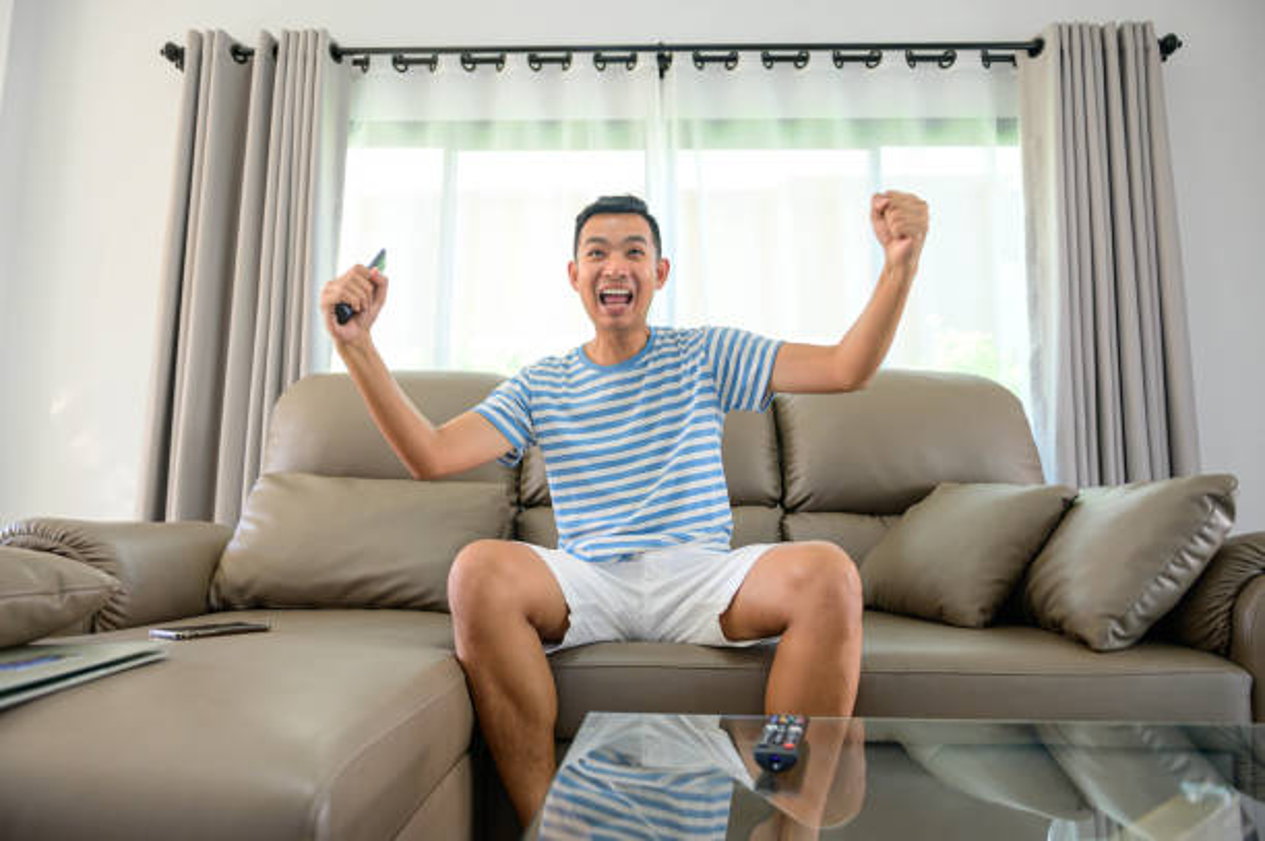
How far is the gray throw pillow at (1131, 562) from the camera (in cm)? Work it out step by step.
Edges: (1207, 474), (1093, 650)
Real size ~ 33.0 cm
Size in the image = sqrt((1207 - 1093)**2 + (650 - 474)**2) = 210 px
Focal length ~ 830 px
Depth = focal length * real size / size in the image = 830 * 33.0 / 210 = 130.4 cm
